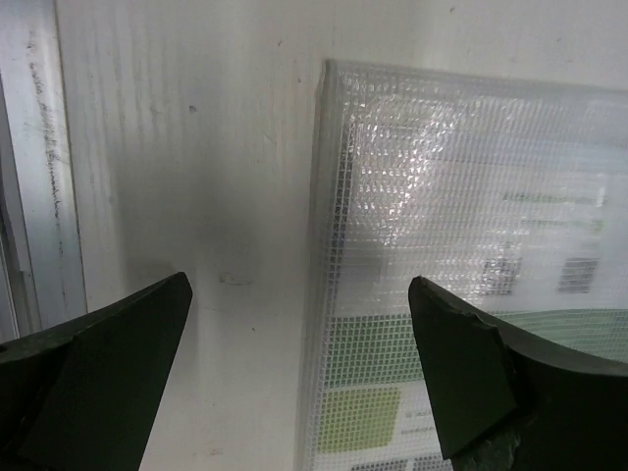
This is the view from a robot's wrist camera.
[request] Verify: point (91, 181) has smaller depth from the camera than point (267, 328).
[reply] yes
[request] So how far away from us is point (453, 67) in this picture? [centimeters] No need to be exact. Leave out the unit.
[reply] 15
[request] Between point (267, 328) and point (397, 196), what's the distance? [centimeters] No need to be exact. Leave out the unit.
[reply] 8
